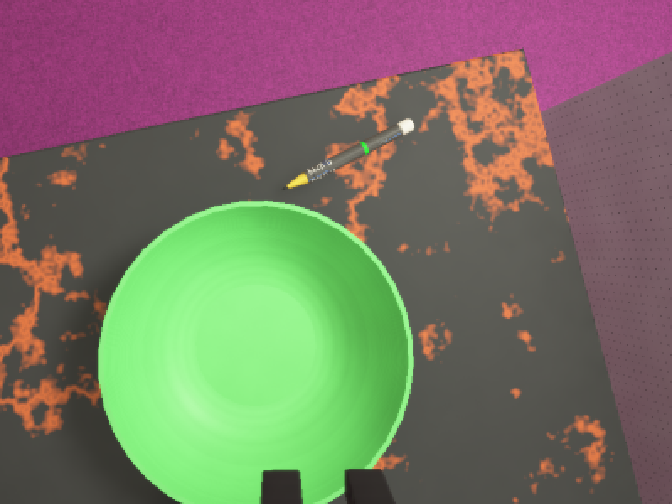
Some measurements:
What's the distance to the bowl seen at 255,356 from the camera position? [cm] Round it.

around 35 cm

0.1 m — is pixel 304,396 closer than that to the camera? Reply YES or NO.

NO

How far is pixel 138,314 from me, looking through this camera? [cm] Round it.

around 31 cm

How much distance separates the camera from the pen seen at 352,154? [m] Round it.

around 0.35 m

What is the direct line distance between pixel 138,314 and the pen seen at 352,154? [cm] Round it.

around 17 cm

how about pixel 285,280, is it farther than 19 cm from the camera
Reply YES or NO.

YES

